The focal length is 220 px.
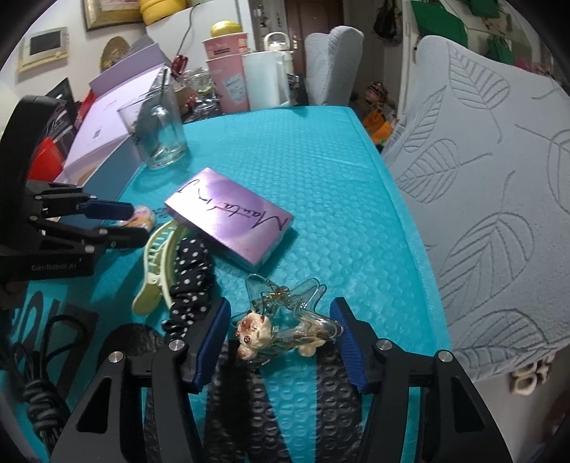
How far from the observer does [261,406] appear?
93 mm

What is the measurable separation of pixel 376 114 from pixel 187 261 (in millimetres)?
2008

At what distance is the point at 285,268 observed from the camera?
146mm

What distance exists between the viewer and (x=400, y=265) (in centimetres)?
13.3

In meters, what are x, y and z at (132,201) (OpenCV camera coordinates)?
(-0.186, -0.053, 0.226)

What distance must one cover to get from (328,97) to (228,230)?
45.3 cm

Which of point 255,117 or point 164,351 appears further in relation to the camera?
point 255,117

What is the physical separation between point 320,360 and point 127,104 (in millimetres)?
369

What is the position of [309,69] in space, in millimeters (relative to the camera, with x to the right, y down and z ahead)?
(105, -625, 605)

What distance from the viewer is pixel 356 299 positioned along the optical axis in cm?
12.5

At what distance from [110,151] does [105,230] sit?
10.23 inches

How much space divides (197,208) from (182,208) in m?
0.012

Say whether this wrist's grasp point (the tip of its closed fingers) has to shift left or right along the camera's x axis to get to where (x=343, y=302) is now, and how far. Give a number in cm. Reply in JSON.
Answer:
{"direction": "right", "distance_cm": 3.1}

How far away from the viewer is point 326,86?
0.400 m

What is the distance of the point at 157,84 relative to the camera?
299 millimetres

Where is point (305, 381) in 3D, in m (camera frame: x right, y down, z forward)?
(0.013, 0.074, 0.099)

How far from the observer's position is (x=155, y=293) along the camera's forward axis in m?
0.127

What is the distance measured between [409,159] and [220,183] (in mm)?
278

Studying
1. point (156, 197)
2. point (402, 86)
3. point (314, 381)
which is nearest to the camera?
point (314, 381)

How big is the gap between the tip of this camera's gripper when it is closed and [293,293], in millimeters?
21

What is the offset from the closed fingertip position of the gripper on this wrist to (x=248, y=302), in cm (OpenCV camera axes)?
(-2.1, 0.1, 0.4)

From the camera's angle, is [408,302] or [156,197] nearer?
[408,302]

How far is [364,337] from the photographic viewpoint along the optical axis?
80mm

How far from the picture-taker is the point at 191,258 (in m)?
0.138

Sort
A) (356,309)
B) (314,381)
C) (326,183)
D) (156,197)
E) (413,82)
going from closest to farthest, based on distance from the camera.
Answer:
(314,381)
(356,309)
(326,183)
(156,197)
(413,82)

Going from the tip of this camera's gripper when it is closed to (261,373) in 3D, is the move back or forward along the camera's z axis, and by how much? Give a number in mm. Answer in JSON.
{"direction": "back", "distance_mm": 25}

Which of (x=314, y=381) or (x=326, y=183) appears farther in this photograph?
(x=326, y=183)
